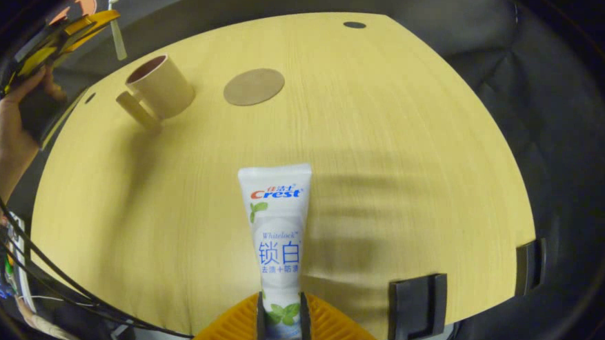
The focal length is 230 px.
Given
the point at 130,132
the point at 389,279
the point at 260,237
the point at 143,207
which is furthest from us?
the point at 130,132

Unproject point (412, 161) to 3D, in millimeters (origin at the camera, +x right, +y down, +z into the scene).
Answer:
(125, -14, 230)

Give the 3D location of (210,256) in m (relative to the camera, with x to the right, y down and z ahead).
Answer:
(-0.095, 0.100, 0.196)

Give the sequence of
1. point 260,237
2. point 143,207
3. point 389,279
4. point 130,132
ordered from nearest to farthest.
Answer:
1. point 260,237
2. point 389,279
3. point 143,207
4. point 130,132

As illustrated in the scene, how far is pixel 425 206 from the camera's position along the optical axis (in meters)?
0.20

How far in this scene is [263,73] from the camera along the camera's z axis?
0.33 m

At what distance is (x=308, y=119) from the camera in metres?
0.27

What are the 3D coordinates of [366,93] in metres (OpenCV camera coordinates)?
(0.091, -0.124, 0.286)

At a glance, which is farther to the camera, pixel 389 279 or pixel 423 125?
pixel 423 125

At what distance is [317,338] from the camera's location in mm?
70

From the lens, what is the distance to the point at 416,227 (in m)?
0.20

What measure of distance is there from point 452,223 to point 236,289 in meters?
0.24

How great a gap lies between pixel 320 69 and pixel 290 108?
0.11 m

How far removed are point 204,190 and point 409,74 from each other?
0.37m

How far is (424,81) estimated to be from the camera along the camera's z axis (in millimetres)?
300

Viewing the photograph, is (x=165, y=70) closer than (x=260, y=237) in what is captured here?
No

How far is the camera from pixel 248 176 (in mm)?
133

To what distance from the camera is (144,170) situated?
0.849ft

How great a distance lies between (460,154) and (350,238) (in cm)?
19.2

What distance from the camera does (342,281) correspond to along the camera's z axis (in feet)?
0.58

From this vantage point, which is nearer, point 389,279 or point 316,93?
point 389,279

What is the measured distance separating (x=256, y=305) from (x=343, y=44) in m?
0.47

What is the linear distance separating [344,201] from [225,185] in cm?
13.0
